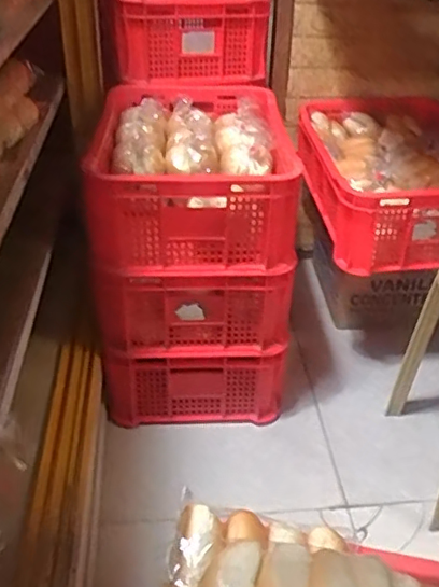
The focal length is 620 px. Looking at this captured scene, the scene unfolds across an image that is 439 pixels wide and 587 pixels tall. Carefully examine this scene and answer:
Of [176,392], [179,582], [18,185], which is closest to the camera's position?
[179,582]

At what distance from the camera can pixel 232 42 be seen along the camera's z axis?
133.3cm

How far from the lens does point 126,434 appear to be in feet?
4.089

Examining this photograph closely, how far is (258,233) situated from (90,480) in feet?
1.593

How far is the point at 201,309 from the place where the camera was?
3.644 ft

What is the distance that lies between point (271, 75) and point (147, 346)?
2.307 feet

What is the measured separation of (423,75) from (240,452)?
96.3 cm

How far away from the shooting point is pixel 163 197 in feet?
3.269

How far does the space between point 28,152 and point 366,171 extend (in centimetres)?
67.3

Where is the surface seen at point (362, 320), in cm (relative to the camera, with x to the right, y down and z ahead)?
(33.6, 6.2, 146.2)

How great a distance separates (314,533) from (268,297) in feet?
1.708

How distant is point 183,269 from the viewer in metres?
1.064

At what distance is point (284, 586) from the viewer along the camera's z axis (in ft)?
1.740

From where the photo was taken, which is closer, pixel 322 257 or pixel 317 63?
pixel 317 63

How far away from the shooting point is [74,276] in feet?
3.863

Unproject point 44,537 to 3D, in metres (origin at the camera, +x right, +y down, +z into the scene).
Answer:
(-0.230, 0.320, 0.860)

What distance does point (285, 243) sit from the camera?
105.3cm

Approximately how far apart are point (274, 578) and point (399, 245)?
787 mm

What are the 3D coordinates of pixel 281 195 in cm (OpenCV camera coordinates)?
(10.0, -15.9, 98.8)

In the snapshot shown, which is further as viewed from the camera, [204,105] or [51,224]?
[204,105]

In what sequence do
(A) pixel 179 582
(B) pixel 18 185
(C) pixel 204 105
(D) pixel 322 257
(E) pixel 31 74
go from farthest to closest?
1. (D) pixel 322 257
2. (C) pixel 204 105
3. (E) pixel 31 74
4. (B) pixel 18 185
5. (A) pixel 179 582

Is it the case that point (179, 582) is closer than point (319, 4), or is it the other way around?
point (179, 582)

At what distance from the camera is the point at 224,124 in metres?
1.259
